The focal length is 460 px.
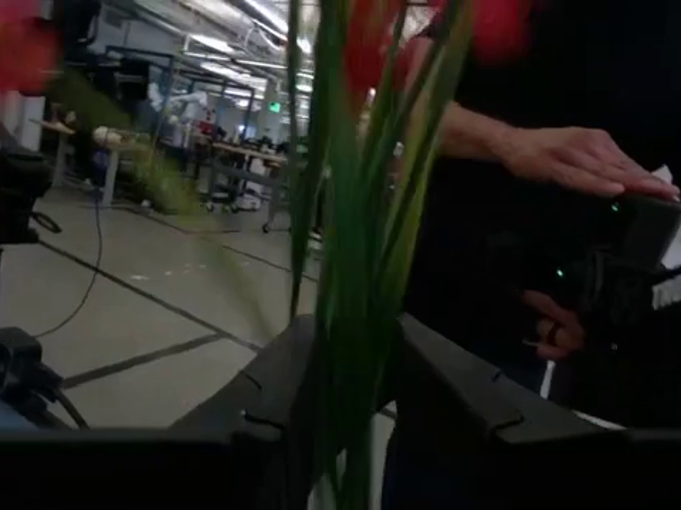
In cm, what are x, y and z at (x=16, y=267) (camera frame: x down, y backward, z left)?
(7.4, -268.8, 198.7)

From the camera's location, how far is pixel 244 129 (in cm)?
500.0

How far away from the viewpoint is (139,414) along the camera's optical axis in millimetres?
1689

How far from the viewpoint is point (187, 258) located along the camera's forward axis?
375.6 cm

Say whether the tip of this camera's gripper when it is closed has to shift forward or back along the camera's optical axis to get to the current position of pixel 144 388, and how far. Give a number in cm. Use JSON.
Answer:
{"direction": "forward", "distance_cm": 173.7}

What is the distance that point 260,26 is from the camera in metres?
4.790

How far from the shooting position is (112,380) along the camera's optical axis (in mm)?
1845

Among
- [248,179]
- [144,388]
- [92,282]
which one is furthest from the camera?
[248,179]

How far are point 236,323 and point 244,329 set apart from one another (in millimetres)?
75

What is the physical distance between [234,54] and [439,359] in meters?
5.300

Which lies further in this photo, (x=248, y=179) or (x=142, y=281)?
(x=248, y=179)

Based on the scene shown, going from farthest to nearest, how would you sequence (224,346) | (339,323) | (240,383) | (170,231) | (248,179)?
(248,179)
(170,231)
(224,346)
(339,323)
(240,383)

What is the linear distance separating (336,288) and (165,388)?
201.4cm

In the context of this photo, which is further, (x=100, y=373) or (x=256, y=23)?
(x=256, y=23)

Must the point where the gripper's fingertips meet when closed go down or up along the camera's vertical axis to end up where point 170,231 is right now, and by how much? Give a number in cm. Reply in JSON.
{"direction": "up", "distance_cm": 24.9}

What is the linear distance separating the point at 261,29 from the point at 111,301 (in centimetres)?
349.4

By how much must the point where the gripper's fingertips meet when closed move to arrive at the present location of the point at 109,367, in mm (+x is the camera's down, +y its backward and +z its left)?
(471, -1823, 1007)

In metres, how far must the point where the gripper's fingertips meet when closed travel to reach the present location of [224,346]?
2.429

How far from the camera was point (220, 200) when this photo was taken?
5.161 meters

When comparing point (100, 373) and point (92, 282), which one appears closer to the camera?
point (100, 373)

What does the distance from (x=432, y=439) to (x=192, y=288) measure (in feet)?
10.574

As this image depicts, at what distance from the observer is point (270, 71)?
4.952m

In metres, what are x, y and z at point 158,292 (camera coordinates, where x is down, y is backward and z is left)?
(0.241, -2.879, 1.170)

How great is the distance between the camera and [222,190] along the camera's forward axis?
5.145 metres

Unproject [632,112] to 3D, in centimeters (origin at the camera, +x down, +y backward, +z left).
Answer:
(-15.6, -51.6, -31.8)

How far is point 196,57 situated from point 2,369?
498.3 centimetres

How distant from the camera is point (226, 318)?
2789 millimetres
